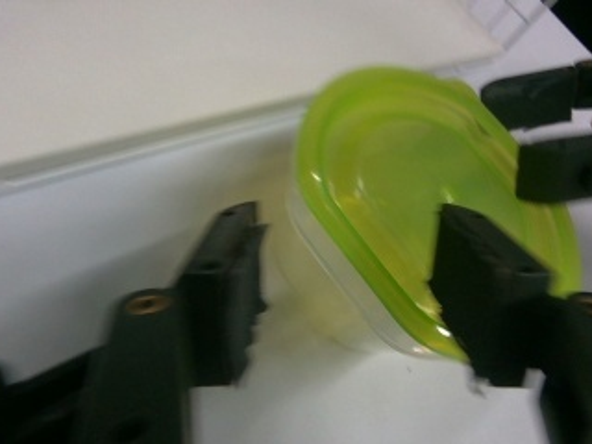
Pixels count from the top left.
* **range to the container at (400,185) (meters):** 0.120
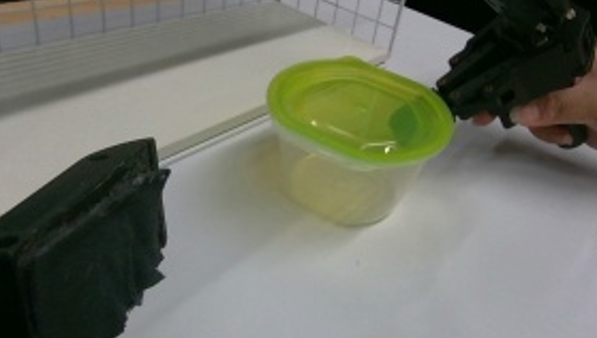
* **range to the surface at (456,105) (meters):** 0.297
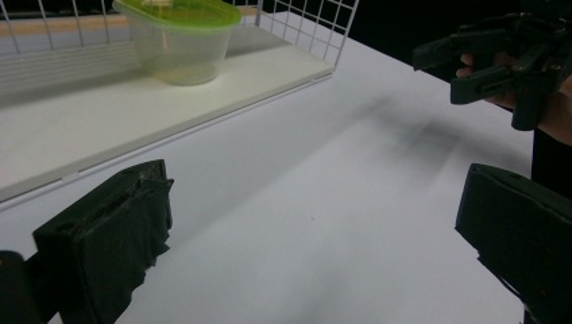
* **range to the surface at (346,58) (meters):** 0.491
